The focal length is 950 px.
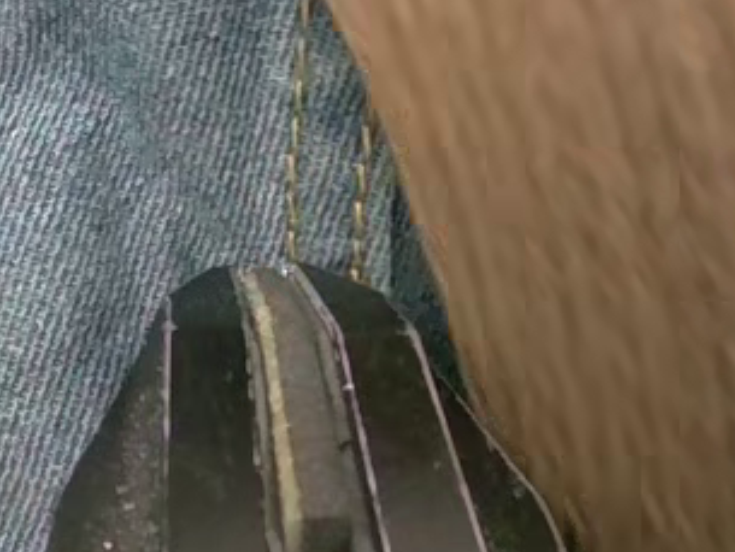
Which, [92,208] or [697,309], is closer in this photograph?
[697,309]

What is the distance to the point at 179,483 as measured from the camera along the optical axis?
0.199 feet

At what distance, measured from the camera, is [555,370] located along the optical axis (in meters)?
0.073

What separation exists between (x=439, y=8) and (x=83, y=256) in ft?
0.140

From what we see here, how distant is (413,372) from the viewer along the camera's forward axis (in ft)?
0.227

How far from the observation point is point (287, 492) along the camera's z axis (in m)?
0.062

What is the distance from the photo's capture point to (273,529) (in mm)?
60

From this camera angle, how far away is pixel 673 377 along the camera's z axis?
67mm

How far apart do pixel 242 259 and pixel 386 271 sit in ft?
0.048

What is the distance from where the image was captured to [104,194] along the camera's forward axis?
3.67 inches

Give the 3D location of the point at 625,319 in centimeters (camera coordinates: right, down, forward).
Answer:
(1.7, 0.3, 6.8)

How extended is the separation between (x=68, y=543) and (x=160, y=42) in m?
0.053

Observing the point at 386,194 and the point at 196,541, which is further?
the point at 386,194

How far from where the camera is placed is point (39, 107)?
9.2 centimetres

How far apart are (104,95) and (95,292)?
0.020 metres

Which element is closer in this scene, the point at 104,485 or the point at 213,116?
the point at 104,485

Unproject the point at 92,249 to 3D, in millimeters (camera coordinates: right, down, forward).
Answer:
(-27, -3, 92)

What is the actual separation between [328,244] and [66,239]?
2.6cm

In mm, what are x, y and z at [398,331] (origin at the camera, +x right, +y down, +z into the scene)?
(2, 4, 72)

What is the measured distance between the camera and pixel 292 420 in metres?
0.066
